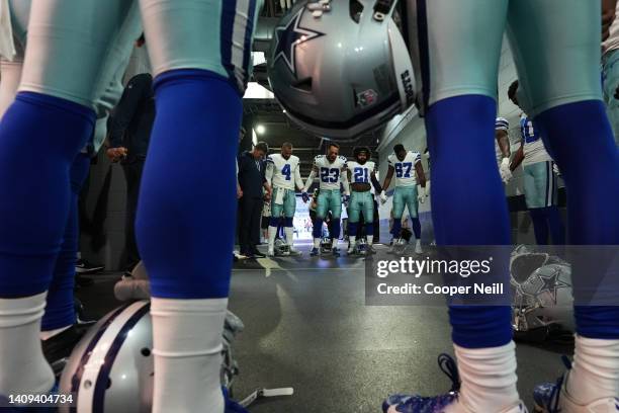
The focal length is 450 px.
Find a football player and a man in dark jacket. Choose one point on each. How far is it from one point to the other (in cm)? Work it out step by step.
Football player: at (538, 181), depth: about 445.9 cm
Man in dark jacket: at (131, 148), depth: about 389.5 cm
Difference in the image plane: about 379.0 cm
Depth difference = 445.9 - 389.5 = 56.4 cm
Total distance = sqrt(difference in the image plane^2 + depth difference^2) = sqrt(379.0^2 + 56.4^2) = 383.2 cm
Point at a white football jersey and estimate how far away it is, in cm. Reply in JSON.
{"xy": [532, 143], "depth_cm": 459.5}
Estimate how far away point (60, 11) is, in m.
1.31
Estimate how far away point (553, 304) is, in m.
2.29
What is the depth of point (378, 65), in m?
1.32
